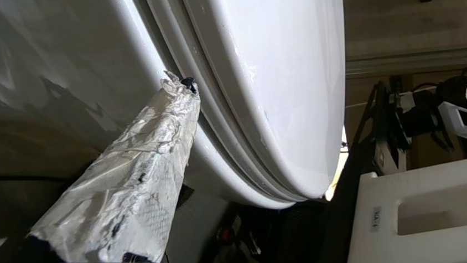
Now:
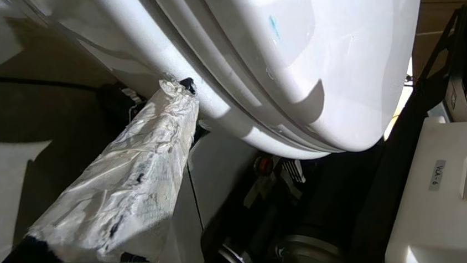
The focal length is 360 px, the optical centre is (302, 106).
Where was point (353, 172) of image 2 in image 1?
[307, 229]
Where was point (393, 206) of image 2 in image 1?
[344, 250]
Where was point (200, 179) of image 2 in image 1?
[172, 251]
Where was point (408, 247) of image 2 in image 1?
out of view
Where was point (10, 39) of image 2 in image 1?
out of view
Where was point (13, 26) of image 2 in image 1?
out of view
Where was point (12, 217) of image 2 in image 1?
out of view
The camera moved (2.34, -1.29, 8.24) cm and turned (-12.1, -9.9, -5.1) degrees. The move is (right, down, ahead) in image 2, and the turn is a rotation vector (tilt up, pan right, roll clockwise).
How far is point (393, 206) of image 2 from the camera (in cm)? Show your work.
Match in image 1: (344, 250)
Lens distortion: small
Without the rotation = (344, 250) rotated by (12.1, 9.9, 5.1) degrees = (395, 176)
Parallax in y = 176 - 206 = -30 px
Pixels from centre = 176 - 106 = 70 px
Depth = (focal length · move down - pixels from centre · move ahead) / parallax = (360 · (-1.29) - 70 · 8.24) / (-30) = (-464.4 - 576.8) / (-30) = -1041.2 / (-30) = 34.7 cm
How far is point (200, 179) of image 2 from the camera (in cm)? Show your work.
Match in image 1: (172, 251)
Lens distortion: small
Without the rotation = (172, 251) rotated by (12.1, 9.9, 5.1) degrees = (236, 156)
Parallax in x = 236 - 200 = 36 px
Pixels from centre = 236 - 302 = -66 px
Depth = (focal length · move right - pixels from centre · move ahead) / parallax = (360 · 2.34 - (-66) · 8.24) / 36 = (842.4 - (-543.84)) / 36 = 1386.24 / 36 = 38.5 cm
